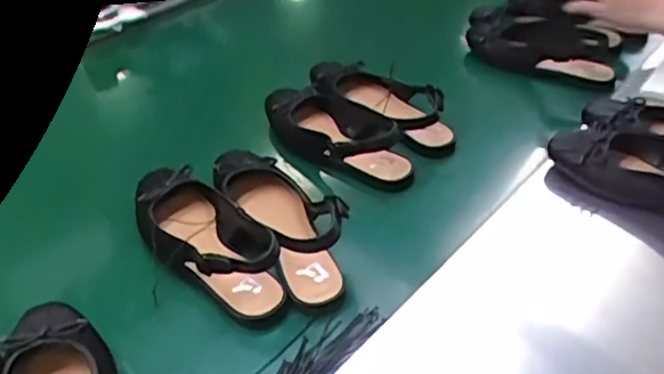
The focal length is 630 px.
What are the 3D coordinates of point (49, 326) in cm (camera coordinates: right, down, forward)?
(-25.8, 12.8, 57.9)

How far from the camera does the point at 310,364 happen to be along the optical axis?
590mm

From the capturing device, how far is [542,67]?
960mm

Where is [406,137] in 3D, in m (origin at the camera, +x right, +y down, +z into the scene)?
(0.102, -0.067, 0.861)

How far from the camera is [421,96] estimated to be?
0.909 metres

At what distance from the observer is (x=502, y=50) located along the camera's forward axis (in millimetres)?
1113

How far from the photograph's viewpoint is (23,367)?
59.9 cm

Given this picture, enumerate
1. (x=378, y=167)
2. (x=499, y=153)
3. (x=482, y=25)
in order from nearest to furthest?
(x=378, y=167) → (x=499, y=153) → (x=482, y=25)

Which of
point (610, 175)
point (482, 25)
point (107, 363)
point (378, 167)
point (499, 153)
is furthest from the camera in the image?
point (482, 25)

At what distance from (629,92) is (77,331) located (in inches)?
27.53

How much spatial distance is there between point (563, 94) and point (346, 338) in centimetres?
49.3

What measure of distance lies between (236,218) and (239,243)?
1.22 inches

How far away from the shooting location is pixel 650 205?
655 mm

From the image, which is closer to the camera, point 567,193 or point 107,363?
point 107,363

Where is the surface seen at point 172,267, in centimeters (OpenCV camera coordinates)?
(-17.8, 9.0, 70.8)

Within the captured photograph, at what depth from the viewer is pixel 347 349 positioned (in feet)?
1.941

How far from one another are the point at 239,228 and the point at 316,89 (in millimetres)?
348

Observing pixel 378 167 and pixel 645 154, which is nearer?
pixel 645 154

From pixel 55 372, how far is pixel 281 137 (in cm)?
42.0

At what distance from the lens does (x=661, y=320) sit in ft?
2.184

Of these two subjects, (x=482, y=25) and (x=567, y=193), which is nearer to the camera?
(x=567, y=193)

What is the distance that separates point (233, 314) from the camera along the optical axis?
64.0 cm

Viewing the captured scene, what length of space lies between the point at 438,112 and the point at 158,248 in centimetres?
40.2
